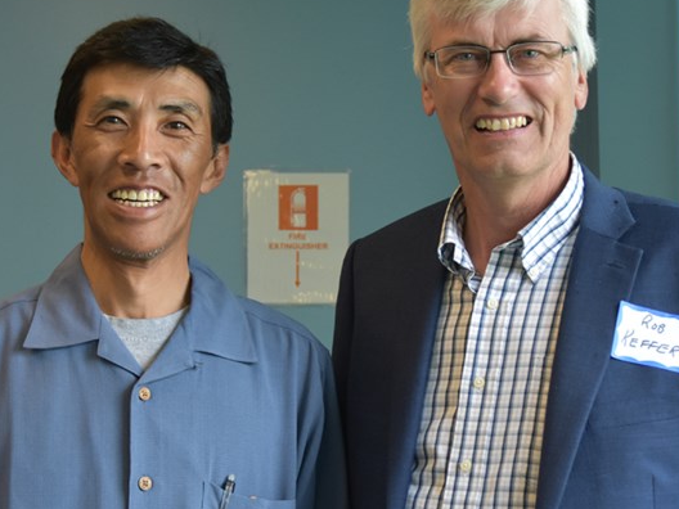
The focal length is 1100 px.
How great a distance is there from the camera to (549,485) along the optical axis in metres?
1.46

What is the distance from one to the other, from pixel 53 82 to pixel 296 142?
911 mm

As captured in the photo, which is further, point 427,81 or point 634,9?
point 634,9

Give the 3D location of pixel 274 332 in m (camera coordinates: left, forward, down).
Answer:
(0.11, 1.81, 0.13)

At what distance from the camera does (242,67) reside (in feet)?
13.2

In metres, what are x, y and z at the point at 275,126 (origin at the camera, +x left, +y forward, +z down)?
(0.23, 4.02, -0.46)

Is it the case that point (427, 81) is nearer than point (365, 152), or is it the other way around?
point (427, 81)

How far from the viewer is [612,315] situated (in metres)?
1.54

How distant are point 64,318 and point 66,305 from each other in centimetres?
2

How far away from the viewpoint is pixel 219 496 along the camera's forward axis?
1606 mm

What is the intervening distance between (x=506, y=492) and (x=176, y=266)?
63 centimetres

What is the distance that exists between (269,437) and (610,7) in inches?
92.3

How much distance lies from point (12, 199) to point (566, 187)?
108 inches

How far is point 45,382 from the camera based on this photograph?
163cm

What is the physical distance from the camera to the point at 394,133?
403cm

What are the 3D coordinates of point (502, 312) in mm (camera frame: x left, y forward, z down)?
(-241, 1632, 87)

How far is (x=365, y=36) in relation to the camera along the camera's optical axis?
406cm

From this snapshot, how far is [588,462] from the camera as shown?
1483 millimetres

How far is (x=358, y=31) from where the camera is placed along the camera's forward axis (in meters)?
4.06

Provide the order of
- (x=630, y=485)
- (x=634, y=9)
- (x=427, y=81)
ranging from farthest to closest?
(x=634, y=9)
(x=427, y=81)
(x=630, y=485)

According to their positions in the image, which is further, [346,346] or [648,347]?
[346,346]

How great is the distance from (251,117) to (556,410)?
268 centimetres

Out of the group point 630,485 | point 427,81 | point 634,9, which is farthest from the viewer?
point 634,9
